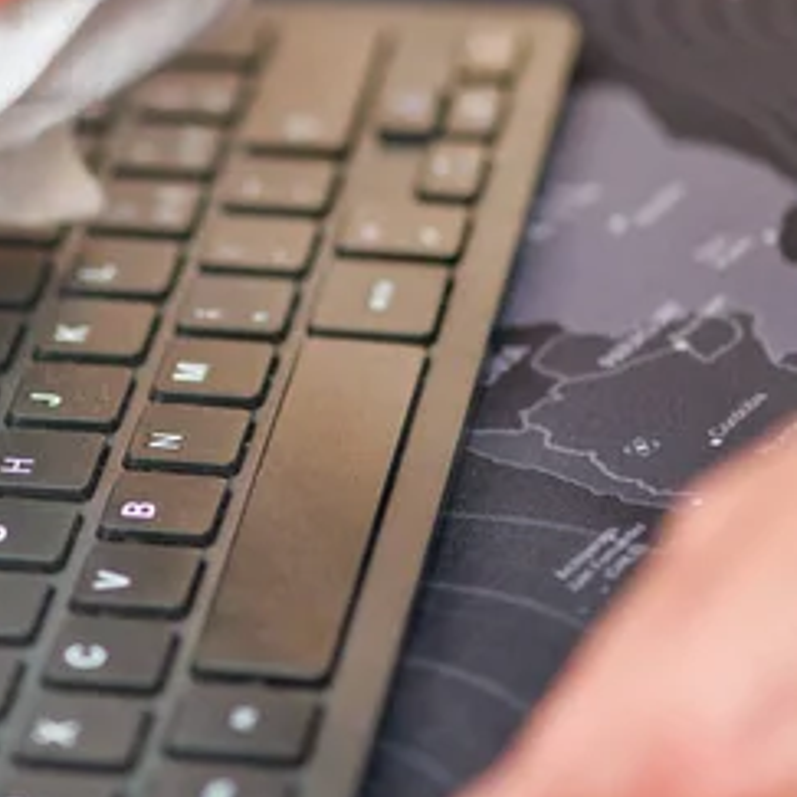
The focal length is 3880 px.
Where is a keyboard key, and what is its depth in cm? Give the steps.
Pixel: (313, 513)
Edges: (250, 677), (375, 342)
Size in pixels = √((375 - 250)² + (677 - 342)²) = 358 px
Real size ≈ 6.0 cm
Distance from the camera = focal length · real size / size in pixels = 3880 · 6.0 / 358 = 65.0 cm
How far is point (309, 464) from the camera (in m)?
0.660
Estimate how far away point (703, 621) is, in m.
0.557
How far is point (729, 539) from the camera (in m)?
0.566
